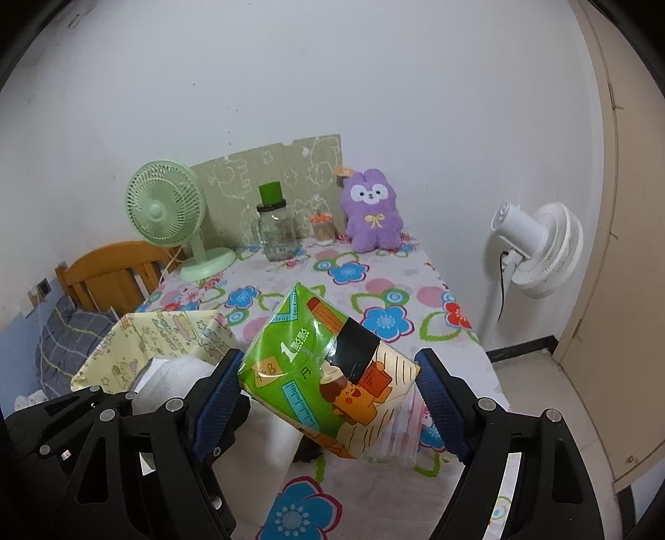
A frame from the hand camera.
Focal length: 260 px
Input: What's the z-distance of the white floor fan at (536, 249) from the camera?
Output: 512 millimetres.
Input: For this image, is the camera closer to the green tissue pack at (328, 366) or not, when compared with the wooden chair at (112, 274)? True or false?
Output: True.
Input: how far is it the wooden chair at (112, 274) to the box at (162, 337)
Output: 810 millimetres.
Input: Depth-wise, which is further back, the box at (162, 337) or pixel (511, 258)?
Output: Pixel (511, 258).
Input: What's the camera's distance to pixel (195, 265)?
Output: 626 millimetres.
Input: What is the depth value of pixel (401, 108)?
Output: 533 millimetres.
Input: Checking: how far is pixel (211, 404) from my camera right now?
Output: 74 millimetres.
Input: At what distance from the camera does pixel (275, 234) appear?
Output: 582 millimetres.
